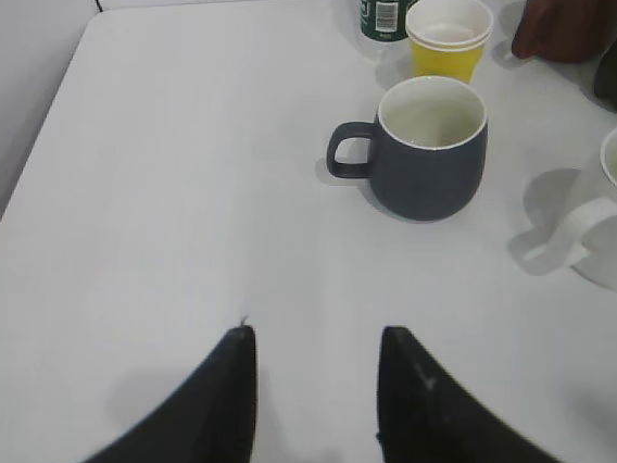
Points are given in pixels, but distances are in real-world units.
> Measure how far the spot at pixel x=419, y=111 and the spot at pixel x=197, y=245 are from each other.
20.9 cm.
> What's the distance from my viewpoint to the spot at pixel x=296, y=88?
53.6 cm.
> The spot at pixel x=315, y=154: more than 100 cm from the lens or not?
Nope.
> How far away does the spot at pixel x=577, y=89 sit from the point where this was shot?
50.4 cm.
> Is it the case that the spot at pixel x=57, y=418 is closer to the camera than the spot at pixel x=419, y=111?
Yep.
